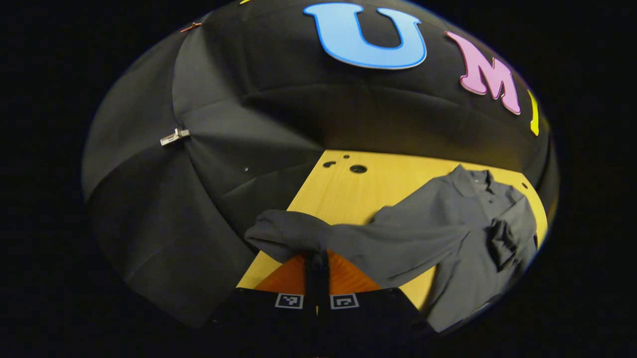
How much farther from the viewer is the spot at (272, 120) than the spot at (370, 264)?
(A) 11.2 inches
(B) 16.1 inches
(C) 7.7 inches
A

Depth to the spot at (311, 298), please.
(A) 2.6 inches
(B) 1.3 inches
A

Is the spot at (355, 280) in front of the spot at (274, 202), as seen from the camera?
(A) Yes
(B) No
A

